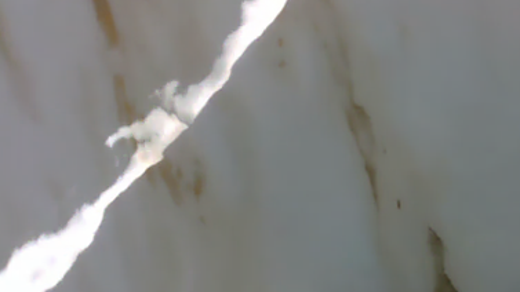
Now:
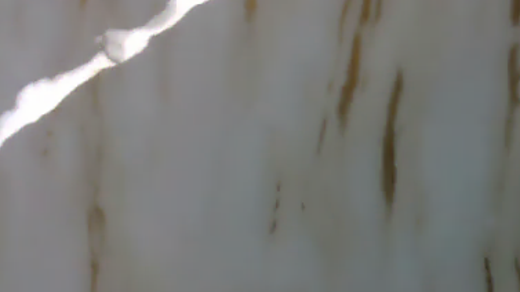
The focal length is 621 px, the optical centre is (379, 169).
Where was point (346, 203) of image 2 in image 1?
out of view
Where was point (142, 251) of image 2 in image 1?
[422, 140]
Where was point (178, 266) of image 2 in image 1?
[468, 145]
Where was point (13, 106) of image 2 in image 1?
[234, 27]
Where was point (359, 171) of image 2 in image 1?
out of view
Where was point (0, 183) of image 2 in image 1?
[241, 114]
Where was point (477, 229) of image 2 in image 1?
out of view
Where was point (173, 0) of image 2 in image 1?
out of view
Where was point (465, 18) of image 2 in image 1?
out of view
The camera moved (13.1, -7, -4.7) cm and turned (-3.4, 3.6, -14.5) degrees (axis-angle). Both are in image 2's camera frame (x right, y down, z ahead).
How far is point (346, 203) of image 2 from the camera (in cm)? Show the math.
In image 1: out of view, so can't triangulate
Depth ≈ 31.7 cm
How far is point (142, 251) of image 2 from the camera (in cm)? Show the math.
In image 1: (422, 140)
Lens distortion: small
With the camera's turn undone = (422, 140) rotated by (3.4, -3.6, 14.5) degrees = (394, 110)
Parallax in x = 394 - 142 = 252 px
Pixels from centre = 394 - 379 = 15 px
Depth = (focal length × move right - pixels from centre × move ahead) / parallax = (621 × 13.1 - 15 × (-4.7)) / 252 = (8135.1 - (-70.5)) / 252 = 8205.6 / 252 = 32.6 cm
